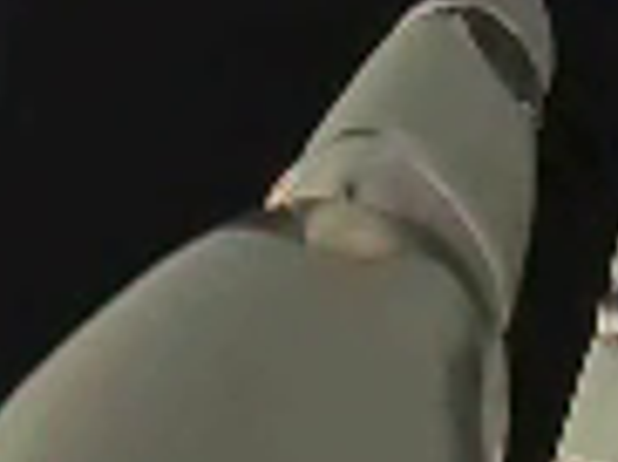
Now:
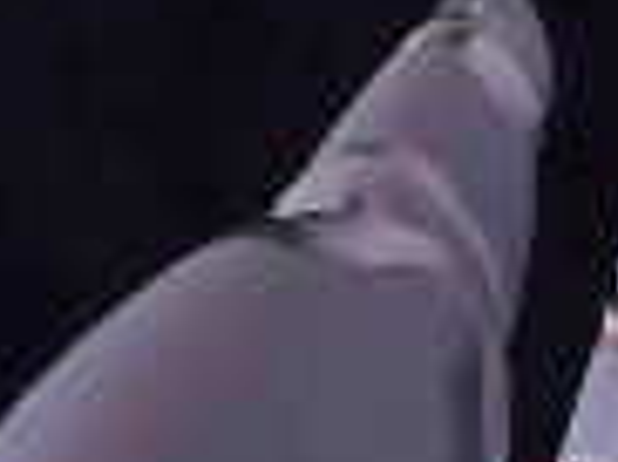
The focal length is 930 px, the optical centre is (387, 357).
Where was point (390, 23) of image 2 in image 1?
hidden
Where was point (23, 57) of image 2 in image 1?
[137, 96]
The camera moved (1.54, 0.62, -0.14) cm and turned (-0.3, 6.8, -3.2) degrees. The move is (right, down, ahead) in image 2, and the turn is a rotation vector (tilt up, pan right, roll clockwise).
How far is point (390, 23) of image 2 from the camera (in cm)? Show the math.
Same point in image 1: hidden, so can't triangulate
Estimated depth ≈ 65.3 cm
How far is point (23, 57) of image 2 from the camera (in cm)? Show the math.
Same point in image 1: (137, 96)
Lens distortion: too large to triangulate
Estimated depth ≈ 73.5 cm
